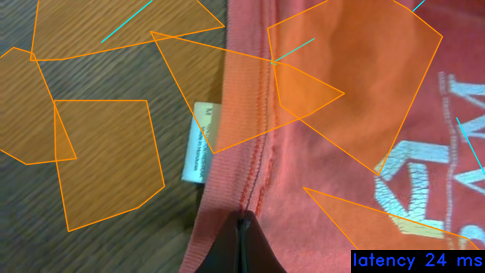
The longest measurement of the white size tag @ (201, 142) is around 3.7 cm.
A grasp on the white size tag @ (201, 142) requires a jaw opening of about 1.2 cm.
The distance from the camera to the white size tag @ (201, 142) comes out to 10.9 cm.
